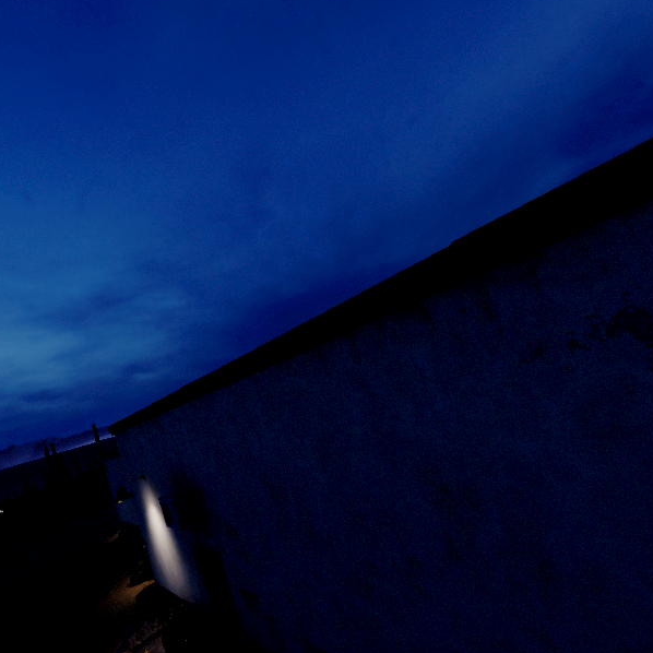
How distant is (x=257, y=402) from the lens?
446 centimetres

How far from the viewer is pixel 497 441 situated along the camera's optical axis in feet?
8.02

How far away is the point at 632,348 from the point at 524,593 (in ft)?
6.24

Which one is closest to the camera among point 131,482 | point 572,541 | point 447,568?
point 572,541

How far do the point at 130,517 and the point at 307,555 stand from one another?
16056 millimetres

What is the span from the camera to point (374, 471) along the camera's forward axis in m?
3.27

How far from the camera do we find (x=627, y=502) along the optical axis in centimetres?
199

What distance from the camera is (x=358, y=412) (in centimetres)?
330

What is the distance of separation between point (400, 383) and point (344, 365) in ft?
2.01

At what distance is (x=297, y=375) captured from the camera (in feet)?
12.6

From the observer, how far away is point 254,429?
4589 millimetres

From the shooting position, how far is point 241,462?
16.3 ft

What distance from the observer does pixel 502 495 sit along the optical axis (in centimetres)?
247

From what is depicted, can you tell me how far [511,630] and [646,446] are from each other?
1.80 metres

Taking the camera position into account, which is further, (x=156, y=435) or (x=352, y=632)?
(x=156, y=435)

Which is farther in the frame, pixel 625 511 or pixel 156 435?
pixel 156 435

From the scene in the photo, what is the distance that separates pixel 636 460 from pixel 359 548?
264cm

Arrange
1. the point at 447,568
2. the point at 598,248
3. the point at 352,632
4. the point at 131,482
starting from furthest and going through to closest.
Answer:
the point at 131,482, the point at 352,632, the point at 447,568, the point at 598,248

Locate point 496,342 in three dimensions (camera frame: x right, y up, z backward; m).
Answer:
(1.15, -0.11, -2.36)

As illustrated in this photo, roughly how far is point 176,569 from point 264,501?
16.4ft

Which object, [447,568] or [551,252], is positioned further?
[447,568]

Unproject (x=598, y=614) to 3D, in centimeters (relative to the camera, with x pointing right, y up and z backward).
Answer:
(172, -182, -217)

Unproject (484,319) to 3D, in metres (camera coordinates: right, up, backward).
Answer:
(1.08, 0.04, -2.39)
